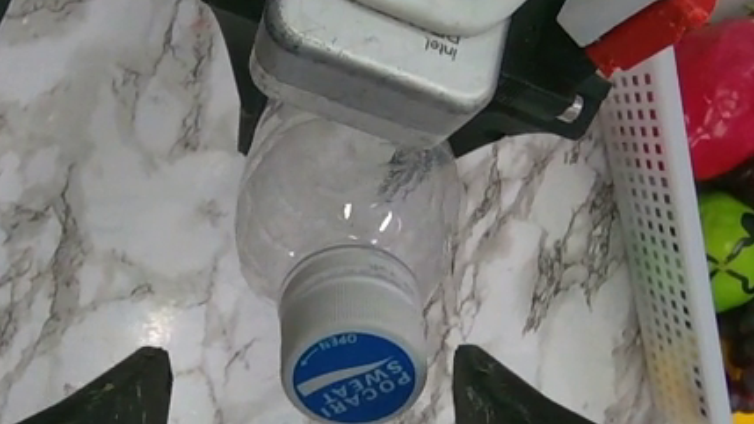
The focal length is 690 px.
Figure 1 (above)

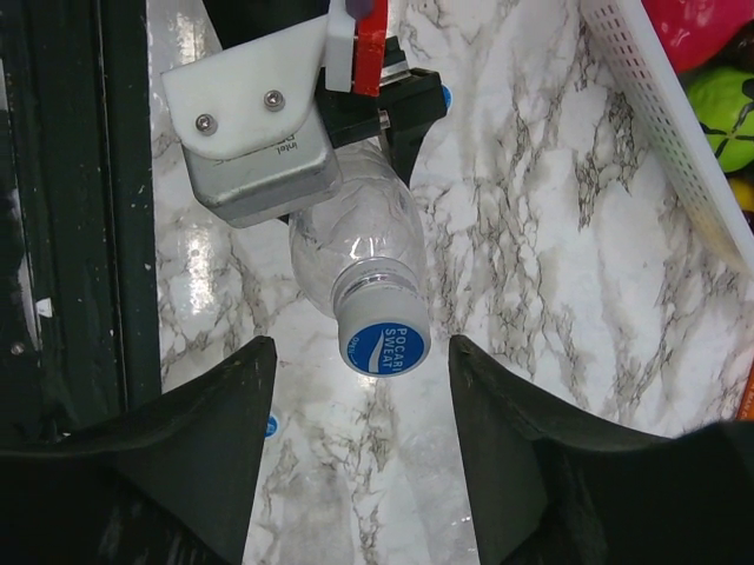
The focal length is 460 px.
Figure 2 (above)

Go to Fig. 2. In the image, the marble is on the right.
